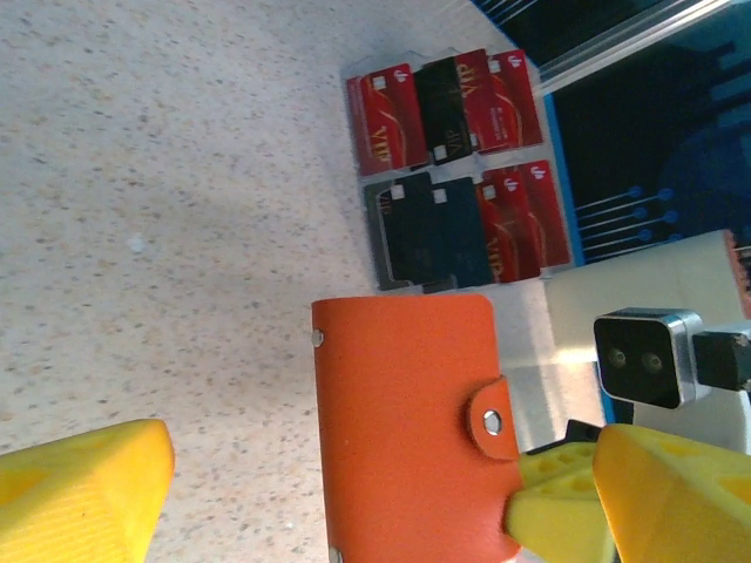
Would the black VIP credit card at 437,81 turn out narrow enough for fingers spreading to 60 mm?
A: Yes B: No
A
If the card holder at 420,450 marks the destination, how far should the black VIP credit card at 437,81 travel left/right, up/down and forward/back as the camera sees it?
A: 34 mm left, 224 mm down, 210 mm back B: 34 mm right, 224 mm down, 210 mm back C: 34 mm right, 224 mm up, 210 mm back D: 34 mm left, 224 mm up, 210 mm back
A
